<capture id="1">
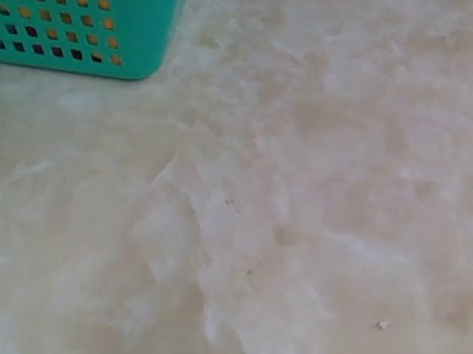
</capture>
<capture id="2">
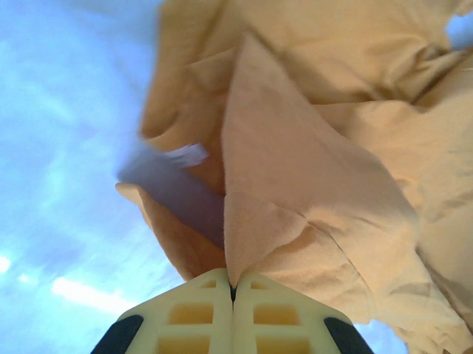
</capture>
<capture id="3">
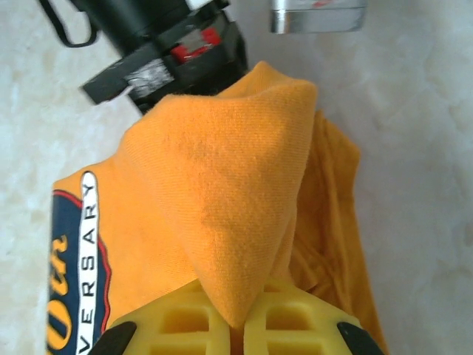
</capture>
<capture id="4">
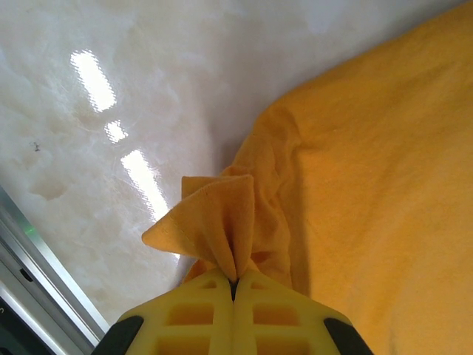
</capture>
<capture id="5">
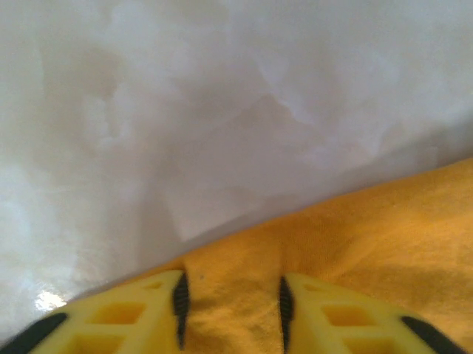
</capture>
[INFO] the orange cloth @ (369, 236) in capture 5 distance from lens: 93 millimetres
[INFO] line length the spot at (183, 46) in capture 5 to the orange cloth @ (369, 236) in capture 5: 80 millimetres
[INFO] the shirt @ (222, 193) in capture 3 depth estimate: 64 millimetres
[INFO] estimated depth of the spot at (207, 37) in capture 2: 192 millimetres
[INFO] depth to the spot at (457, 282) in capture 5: 99 millimetres
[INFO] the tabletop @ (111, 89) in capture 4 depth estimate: 131 millimetres
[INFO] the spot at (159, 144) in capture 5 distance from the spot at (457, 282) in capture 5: 110 millimetres
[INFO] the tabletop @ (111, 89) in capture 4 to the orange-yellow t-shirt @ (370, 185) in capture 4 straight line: 135 millimetres
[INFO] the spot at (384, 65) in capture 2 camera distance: 237 millimetres
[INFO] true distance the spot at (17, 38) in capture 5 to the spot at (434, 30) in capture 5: 115 millimetres
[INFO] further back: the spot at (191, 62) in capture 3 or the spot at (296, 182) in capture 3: the spot at (191, 62) in capture 3
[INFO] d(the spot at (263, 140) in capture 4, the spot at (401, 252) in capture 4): 108 millimetres
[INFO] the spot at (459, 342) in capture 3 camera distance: 166 millimetres
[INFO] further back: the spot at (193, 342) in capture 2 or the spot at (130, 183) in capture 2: the spot at (130, 183) in capture 2
